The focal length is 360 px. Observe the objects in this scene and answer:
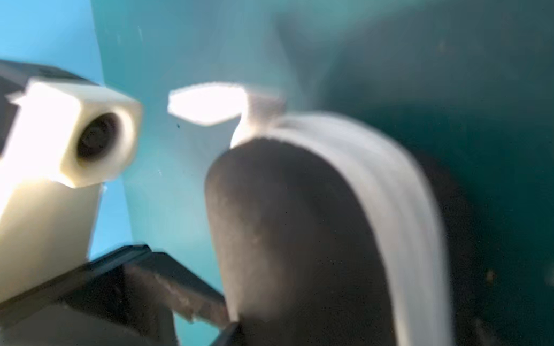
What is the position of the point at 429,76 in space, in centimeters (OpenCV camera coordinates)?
(3.8, -2.3, 8.4)

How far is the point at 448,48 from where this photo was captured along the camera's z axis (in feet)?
0.256

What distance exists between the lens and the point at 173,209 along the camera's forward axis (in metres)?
0.335

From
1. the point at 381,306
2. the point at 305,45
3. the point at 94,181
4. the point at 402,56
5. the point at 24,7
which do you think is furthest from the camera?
the point at 24,7

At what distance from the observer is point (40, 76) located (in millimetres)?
146

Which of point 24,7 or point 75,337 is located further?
point 24,7

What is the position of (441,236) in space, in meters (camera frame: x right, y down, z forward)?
(0.037, 0.013, 0.075)

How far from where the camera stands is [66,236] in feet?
0.536

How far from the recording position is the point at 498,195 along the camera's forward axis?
0.245 ft

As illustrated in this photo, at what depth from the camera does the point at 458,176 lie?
8.3cm

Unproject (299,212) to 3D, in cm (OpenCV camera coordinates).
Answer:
(0.6, 0.8, 7.9)

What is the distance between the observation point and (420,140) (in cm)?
9.0

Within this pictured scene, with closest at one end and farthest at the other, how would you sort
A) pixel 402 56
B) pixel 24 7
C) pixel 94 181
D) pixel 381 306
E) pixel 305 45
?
pixel 381 306 → pixel 402 56 → pixel 305 45 → pixel 94 181 → pixel 24 7

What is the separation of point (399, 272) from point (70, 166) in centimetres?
12.1

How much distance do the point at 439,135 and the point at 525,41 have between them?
28mm

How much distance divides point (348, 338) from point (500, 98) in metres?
0.057

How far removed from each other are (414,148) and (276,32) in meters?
0.075

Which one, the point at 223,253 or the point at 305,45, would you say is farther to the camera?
the point at 305,45

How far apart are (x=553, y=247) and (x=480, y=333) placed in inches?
0.97

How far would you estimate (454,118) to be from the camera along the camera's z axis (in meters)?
0.080

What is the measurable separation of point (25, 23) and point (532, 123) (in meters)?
0.603

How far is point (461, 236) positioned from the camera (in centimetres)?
7.8

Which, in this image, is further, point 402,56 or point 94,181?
point 94,181
